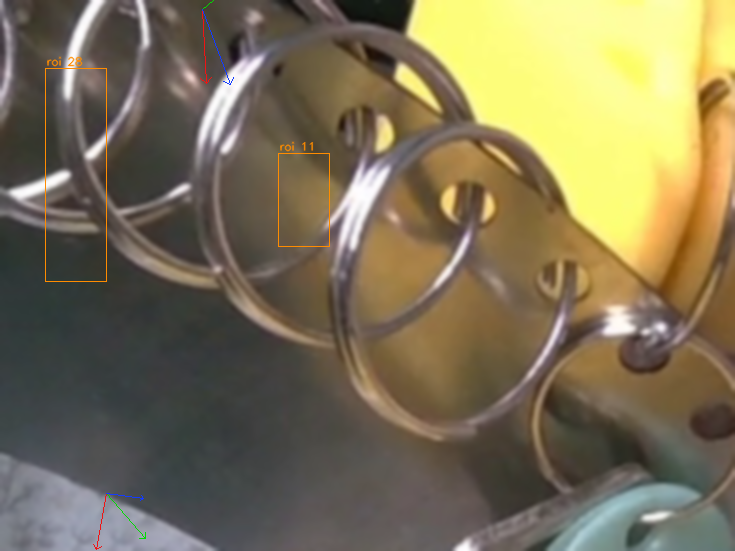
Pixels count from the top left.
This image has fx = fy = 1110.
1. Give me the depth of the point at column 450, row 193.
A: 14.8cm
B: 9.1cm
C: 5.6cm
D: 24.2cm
B
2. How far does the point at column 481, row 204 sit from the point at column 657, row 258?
1.5cm
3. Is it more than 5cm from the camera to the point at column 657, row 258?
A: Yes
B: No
A
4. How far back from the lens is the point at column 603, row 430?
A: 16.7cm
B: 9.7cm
B
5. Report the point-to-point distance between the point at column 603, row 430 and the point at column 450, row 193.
2.6cm
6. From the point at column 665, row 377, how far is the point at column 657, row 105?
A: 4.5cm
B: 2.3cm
B
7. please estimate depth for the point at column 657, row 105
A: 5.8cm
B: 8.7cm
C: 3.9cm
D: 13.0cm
B
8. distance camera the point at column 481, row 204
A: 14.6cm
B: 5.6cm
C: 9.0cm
C
